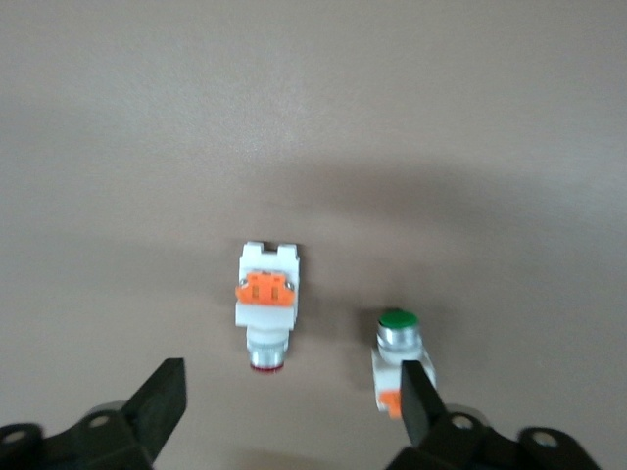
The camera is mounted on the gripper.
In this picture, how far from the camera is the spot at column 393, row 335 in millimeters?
237 mm
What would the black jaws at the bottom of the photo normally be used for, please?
Gripping and holding objects
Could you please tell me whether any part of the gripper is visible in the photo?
Yes, its black fingers can be seen at the bottom edge.
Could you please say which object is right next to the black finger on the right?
The green-capped push button
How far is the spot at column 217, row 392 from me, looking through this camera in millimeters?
280 mm
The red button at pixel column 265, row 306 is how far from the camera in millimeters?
234 mm
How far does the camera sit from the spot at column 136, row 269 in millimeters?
262 mm
